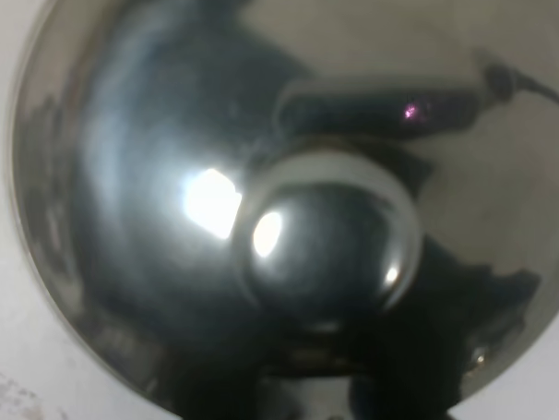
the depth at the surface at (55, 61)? 15.9 cm
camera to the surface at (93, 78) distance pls 15.8 cm
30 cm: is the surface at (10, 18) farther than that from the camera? nope
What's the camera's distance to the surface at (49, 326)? 16.7 cm
